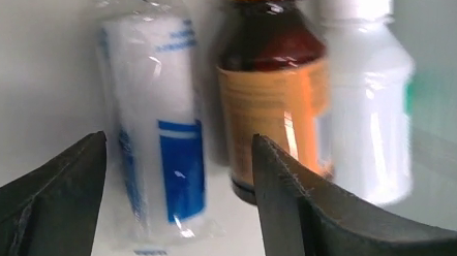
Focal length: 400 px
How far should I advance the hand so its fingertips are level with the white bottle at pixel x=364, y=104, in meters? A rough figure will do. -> 0.02 m
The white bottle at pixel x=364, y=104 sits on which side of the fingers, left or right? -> right
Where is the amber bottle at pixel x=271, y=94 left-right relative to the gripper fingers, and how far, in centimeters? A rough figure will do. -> right 3 cm
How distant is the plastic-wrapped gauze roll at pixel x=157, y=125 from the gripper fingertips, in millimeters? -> 11 mm
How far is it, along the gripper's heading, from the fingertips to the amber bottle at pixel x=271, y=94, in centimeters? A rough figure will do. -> 1 cm
